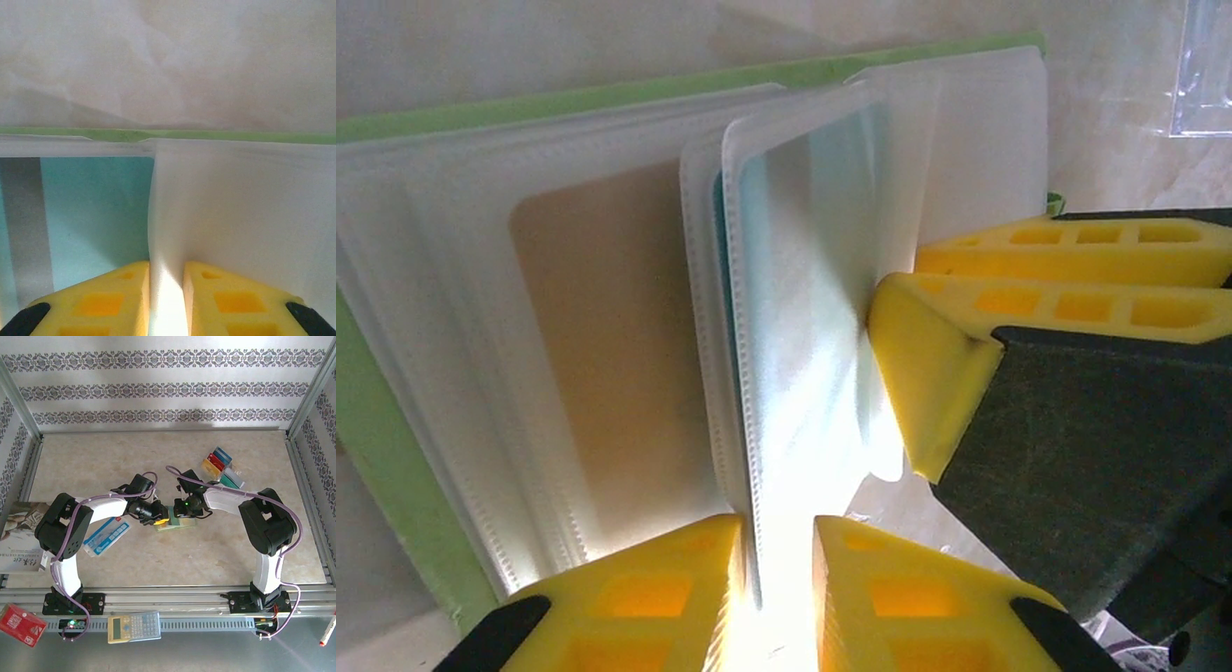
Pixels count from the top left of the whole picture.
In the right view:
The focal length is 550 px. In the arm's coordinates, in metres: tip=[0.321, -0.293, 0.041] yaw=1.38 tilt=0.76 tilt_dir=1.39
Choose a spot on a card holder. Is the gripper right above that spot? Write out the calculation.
Card holder: pixel (391, 462)
Spot straight below the gripper: (767, 530)
Offset right in the image ≈ -0.046 m
Offset up in the image ≈ 0.027 m
Image right, in the arm's axes = (cos(yaw), sin(yaw)) = (cos(1.38), sin(1.38)) = (0.190, 0.982)
Image up, in the arm's axes = (-sin(yaw), cos(yaw)) = (-0.982, 0.190)
Move = offset right × image right + offset up × image up = -0.046 × (0.190, 0.982) + 0.027 × (-0.982, 0.190) = (-0.035, -0.040) m
New position = tip + move = (0.321, -0.293) + (-0.035, -0.040) = (0.286, -0.333) m
Distance to move = √((-0.035)² + (-0.040)²) = 0.053 m
Lined up (within 0.02 m)? 0.053 ≥ 0.02, so no
